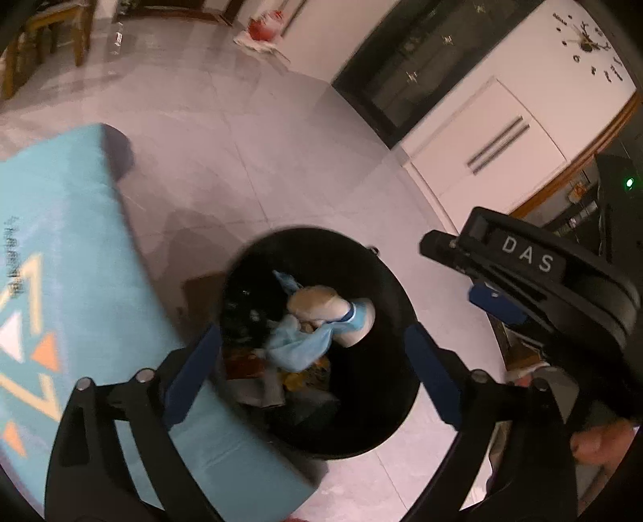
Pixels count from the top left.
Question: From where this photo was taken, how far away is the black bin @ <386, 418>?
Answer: Judging by eye, the black bin @ <386, 418> is 200 mm from the camera.

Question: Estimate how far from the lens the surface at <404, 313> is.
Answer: The surface at <404, 313> has a depth from the camera of 266 mm.

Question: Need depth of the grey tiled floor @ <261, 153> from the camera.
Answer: Measured from the camera, the grey tiled floor @ <261, 153> is 829 mm away.

